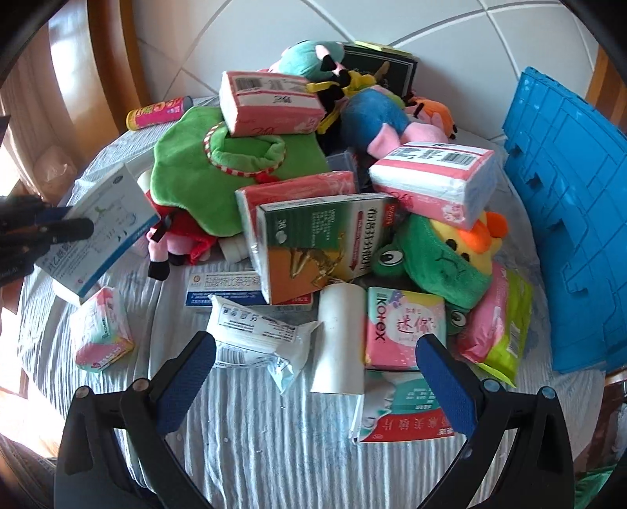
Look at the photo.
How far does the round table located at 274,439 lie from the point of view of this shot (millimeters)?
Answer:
183 mm or so.
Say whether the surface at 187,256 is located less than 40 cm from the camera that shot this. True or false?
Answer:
True
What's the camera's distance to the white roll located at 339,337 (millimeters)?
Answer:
I'd estimate 200 mm.
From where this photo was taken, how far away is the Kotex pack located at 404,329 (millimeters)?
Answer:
Close to 199 mm.
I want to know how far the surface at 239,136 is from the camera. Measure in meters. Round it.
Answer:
The camera is 0.24 m from the surface at 239,136.
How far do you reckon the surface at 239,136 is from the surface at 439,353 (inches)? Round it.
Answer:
Best guess: 11 in.
